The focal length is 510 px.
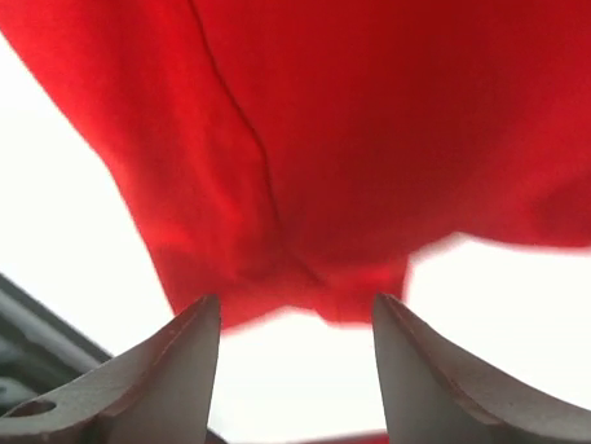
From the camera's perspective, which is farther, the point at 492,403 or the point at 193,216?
the point at 193,216

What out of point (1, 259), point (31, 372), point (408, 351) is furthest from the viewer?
point (31, 372)

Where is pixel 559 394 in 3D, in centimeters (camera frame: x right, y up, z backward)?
(13.2, -8.6, -24.8)

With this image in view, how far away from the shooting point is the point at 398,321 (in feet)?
0.388

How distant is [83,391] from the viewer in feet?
0.268

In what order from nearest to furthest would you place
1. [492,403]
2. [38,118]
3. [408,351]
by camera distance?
1. [492,403]
2. [408,351]
3. [38,118]

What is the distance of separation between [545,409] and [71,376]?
259 millimetres

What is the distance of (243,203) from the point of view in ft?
0.510

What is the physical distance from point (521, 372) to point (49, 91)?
0.226 metres

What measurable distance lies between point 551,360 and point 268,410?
0.493 ft

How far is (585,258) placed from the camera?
173 mm

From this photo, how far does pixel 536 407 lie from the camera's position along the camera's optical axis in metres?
0.071

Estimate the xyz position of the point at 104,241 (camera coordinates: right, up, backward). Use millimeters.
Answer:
(-69, -7, -182)

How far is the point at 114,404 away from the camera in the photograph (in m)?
0.076

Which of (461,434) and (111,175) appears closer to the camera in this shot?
(461,434)

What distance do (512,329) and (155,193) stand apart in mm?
154

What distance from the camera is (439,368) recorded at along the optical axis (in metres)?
0.091

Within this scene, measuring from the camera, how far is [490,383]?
0.271 ft

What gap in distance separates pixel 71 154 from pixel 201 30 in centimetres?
5.8

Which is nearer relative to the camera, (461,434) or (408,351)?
(461,434)

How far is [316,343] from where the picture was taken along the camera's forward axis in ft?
0.738

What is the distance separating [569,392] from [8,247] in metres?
0.263

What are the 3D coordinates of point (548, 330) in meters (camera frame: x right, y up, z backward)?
(0.106, -0.045, -0.208)
